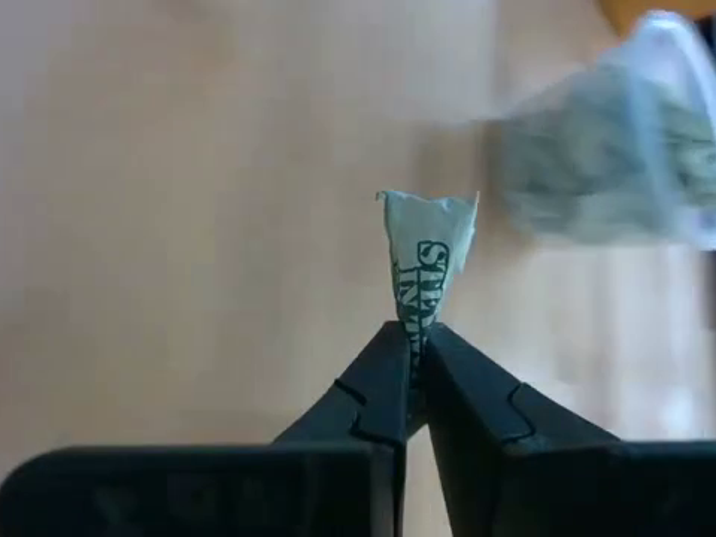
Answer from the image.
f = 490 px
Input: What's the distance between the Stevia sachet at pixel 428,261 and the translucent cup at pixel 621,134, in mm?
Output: 132 millimetres.
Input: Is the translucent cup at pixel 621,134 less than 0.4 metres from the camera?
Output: Yes.
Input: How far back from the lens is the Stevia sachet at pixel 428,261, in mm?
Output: 105 millimetres.
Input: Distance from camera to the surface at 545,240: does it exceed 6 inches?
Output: Yes.
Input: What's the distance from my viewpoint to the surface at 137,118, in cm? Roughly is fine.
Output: 15 centimetres.
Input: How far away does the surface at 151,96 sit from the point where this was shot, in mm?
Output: 151 millimetres.
